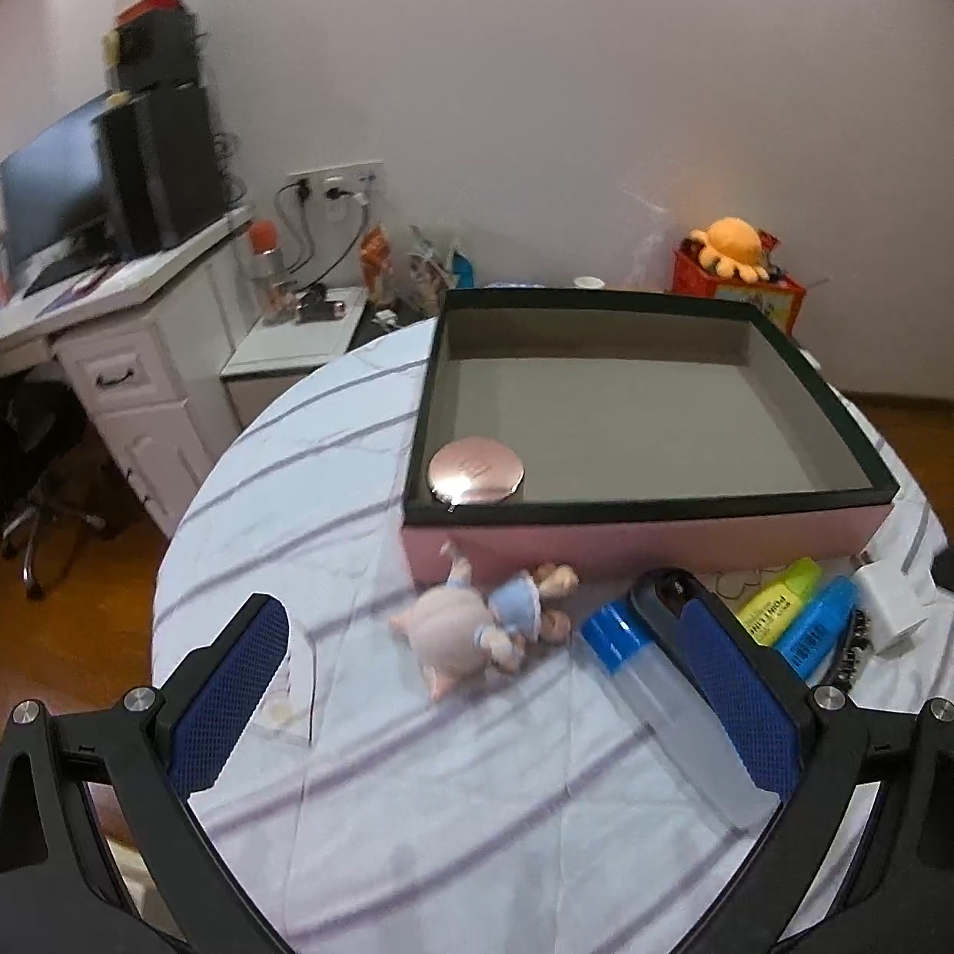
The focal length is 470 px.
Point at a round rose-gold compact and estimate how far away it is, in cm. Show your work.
Position in the image: (477, 474)
Opposite edges: (427, 475), (522, 466)
Span in pixels = √((522 − 427)² + (475 − 466)²) = 95 px
Physical span ≈ 4.5 cm
Depth = focal length × physical span / span in pixels = 470 × 4.5 / 95 = 22.3 cm
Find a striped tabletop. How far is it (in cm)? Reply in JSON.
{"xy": [369, 793], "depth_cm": 15.4}
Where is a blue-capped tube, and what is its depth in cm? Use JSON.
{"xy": [669, 705], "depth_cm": 17.6}
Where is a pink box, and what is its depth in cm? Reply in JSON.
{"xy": [646, 543], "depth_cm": 21.1}
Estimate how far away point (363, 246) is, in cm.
103.0
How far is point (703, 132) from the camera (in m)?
0.892
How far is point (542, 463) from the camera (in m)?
0.294
